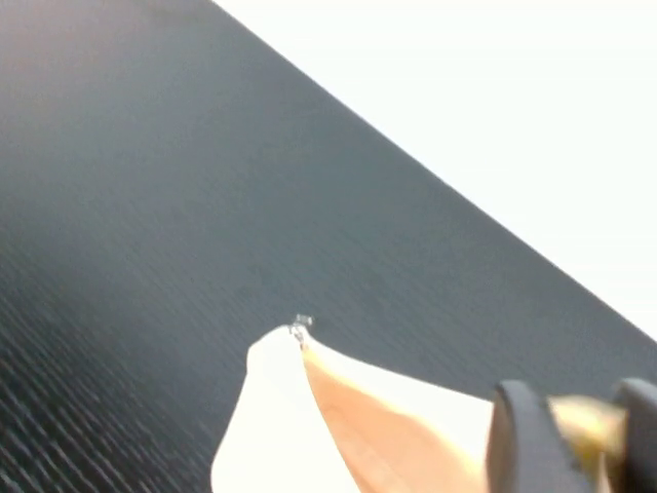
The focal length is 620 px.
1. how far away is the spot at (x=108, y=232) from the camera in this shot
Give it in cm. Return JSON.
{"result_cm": 27.2}
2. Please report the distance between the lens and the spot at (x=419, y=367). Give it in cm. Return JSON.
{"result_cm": 26.3}
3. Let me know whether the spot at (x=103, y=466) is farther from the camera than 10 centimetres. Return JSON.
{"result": true}
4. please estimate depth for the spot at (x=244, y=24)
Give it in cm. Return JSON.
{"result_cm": 36.3}
